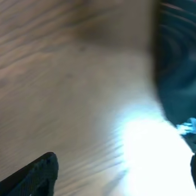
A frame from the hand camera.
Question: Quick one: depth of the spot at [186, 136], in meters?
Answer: Around 0.220 m.

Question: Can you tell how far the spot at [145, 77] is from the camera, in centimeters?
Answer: Around 22.5 cm.

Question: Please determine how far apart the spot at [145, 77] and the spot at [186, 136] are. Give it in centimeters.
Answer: Around 9.6 cm.

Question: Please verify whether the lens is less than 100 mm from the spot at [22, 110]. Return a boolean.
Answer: False

